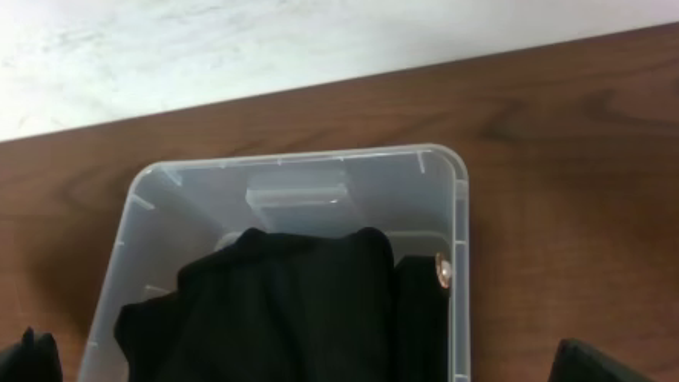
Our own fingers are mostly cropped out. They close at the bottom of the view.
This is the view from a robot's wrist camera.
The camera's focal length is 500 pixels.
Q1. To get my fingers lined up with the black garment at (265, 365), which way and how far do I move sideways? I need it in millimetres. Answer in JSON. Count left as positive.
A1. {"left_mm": 26}

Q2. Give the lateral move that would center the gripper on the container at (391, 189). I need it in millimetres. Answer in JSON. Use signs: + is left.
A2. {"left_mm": -68}

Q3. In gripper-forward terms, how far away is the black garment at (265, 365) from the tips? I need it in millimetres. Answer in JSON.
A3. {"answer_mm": 181}

